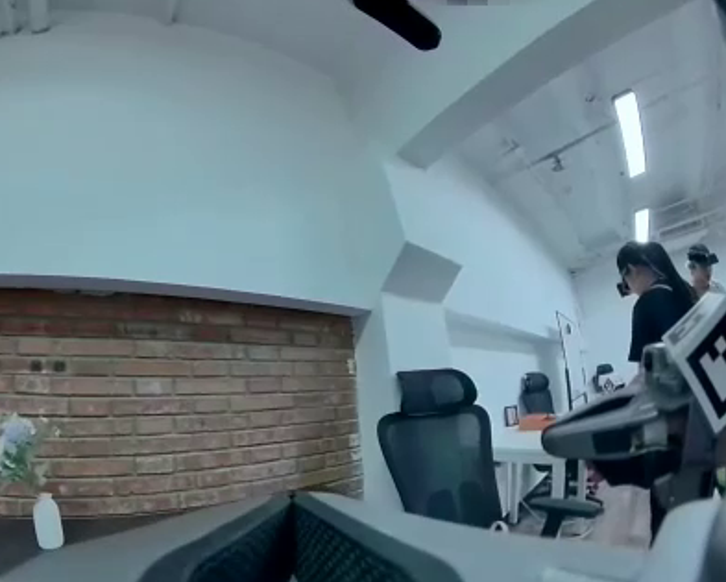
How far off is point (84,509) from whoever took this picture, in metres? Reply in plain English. 0.331 meters from the camera.
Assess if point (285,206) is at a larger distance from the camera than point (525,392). no
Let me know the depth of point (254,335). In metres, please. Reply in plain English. Estimated at 0.865 meters.
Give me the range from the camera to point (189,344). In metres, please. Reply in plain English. 0.708 meters or so.
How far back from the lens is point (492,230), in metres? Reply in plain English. Maybe 2.340 meters.
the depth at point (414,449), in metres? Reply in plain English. Maybe 0.814 meters.
